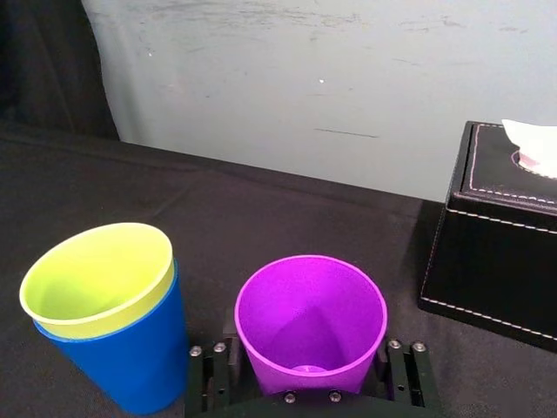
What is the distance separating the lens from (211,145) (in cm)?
80.3

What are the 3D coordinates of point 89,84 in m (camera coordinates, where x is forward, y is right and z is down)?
(0.705, -0.400, -0.269)

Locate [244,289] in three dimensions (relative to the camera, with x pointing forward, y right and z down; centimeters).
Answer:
(16.0, -1.8, 3.5)

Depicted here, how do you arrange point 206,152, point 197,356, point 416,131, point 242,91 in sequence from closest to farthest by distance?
point 197,356, point 416,131, point 242,91, point 206,152

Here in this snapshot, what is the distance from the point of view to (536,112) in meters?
0.483

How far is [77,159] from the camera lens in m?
0.472

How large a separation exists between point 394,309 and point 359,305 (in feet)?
0.280

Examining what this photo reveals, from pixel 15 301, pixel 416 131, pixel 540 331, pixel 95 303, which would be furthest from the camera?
pixel 416 131

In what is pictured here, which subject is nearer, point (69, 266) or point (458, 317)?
point (69, 266)

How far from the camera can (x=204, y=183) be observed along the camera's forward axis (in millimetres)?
401

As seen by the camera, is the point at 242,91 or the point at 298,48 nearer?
the point at 298,48

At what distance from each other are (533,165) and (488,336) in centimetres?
11.2

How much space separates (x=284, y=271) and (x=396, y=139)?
49.4 centimetres

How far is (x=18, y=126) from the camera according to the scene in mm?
595

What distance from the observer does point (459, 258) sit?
205mm

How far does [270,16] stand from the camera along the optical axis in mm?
581

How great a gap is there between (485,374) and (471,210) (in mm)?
100

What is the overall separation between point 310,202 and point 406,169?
1.083 feet

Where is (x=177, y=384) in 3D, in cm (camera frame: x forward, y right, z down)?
(18.7, -5.8, 9.4)

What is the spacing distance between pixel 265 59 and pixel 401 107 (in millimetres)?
261

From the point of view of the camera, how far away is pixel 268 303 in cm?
17.5

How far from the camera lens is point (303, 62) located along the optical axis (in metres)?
0.598

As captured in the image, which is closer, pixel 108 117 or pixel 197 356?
pixel 197 356
